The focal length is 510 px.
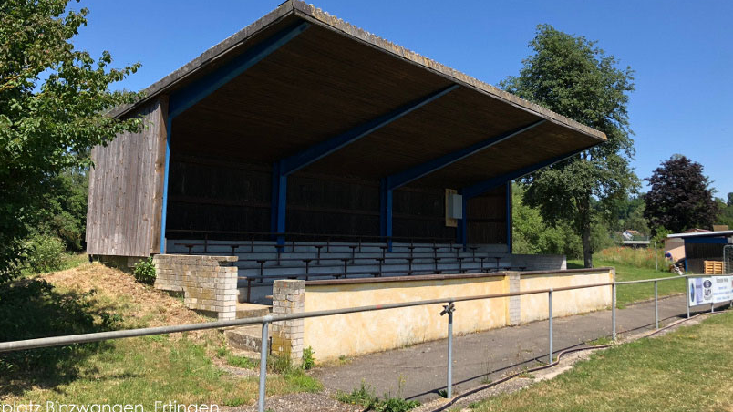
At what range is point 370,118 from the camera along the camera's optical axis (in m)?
15.1

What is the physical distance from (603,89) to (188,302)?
2419cm

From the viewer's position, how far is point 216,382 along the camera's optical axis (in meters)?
6.45

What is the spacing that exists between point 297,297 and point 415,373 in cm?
203

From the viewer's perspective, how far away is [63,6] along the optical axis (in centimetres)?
737

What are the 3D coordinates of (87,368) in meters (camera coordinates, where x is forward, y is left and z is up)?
(6.41, 3.51, -2.05)

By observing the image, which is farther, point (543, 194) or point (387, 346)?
point (543, 194)

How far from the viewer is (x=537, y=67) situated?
28281 millimetres

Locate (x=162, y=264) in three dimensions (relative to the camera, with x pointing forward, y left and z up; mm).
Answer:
(10840, 4332, -1250)

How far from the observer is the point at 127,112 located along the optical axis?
12557mm

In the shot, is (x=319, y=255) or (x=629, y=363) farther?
(x=319, y=255)

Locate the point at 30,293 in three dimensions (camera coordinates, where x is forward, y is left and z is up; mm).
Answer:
(6801, 4488, -1163)

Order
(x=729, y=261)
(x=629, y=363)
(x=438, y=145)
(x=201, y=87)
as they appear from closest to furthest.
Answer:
(x=629, y=363), (x=201, y=87), (x=438, y=145), (x=729, y=261)

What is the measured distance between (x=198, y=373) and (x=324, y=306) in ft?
6.88

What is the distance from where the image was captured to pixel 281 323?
300 inches

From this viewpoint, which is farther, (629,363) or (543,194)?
(543,194)

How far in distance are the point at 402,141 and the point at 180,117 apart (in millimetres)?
7410

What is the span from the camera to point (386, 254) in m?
20.2

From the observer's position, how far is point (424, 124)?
15.9 m

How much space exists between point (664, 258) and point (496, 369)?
125 feet

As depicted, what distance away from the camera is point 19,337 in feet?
21.9

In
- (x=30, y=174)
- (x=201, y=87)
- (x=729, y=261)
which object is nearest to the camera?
(x=30, y=174)

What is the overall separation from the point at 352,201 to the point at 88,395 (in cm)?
1587
